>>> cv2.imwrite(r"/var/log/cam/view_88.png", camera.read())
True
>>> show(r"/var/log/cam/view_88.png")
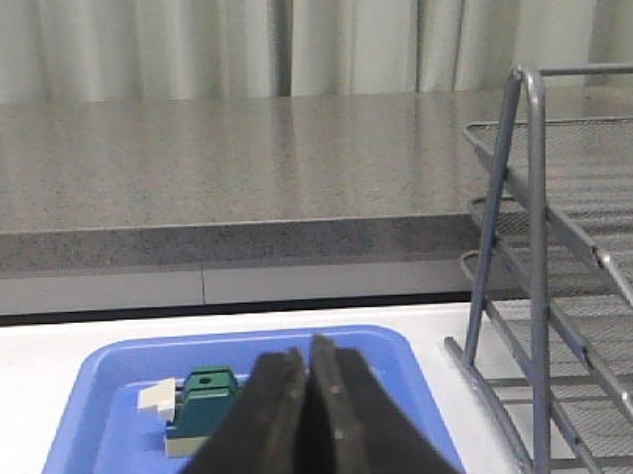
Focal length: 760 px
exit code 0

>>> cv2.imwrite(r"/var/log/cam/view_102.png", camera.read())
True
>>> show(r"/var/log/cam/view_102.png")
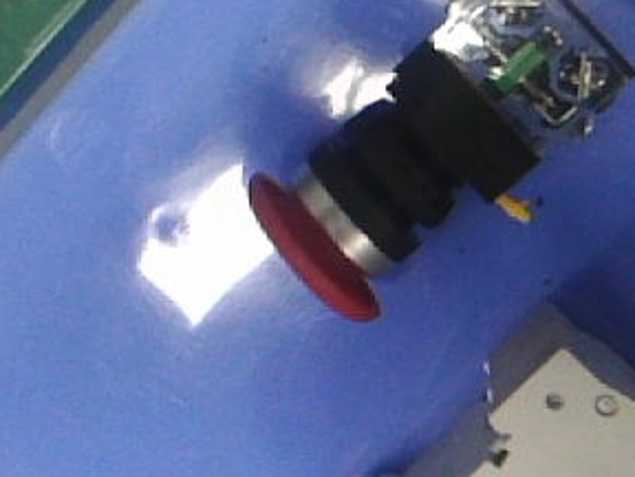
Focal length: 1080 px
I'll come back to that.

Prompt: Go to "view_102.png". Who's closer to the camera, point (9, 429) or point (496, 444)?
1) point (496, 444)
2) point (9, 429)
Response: 1

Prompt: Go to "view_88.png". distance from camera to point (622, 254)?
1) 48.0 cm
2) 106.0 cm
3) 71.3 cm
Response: 1

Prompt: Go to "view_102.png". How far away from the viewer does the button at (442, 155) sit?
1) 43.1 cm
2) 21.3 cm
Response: 2

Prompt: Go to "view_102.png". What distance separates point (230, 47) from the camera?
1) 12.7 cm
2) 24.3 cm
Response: 2

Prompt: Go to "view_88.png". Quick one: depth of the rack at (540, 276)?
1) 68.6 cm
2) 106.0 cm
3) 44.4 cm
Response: 3

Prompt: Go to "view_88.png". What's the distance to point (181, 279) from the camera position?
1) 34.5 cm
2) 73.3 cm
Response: 2

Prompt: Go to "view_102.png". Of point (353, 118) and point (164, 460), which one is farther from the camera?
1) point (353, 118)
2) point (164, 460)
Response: 2

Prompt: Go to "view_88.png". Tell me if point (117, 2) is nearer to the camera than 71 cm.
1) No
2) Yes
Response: 1

